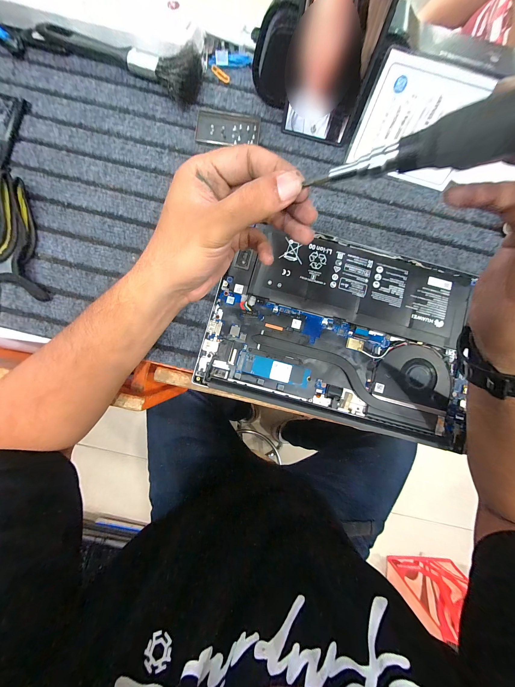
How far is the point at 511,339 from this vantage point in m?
0.123

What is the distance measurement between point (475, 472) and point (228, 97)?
1.758 ft

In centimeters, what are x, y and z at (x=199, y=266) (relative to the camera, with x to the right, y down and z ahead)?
(-4.1, -5.4, 16.3)

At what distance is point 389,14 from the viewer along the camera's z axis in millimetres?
204

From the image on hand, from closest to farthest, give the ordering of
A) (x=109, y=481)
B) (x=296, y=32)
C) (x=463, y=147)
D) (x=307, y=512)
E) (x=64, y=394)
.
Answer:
1. (x=463, y=147)
2. (x=64, y=394)
3. (x=296, y=32)
4. (x=307, y=512)
5. (x=109, y=481)

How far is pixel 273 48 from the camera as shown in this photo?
0.254 meters

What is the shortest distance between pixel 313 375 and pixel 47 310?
12.76 inches

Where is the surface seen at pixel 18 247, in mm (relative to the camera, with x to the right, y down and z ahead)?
(-282, -113, 272)

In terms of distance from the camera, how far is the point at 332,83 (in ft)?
0.820

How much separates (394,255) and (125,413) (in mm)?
1067

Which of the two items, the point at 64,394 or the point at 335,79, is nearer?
the point at 64,394

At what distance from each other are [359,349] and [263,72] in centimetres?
34.4

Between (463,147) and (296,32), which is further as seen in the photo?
(296,32)

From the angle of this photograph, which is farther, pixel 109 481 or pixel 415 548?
pixel 415 548

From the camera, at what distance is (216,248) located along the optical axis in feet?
0.517

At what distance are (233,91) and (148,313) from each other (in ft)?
1.095

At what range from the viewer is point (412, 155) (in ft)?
0.347

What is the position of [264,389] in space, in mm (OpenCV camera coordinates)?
(8, 52, 263)

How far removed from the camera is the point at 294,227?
168mm

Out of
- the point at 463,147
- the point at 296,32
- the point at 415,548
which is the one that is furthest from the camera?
the point at 415,548

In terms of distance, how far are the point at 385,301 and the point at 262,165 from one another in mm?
203

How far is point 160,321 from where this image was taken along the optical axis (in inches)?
8.14

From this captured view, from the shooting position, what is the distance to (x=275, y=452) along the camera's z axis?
0.916 m
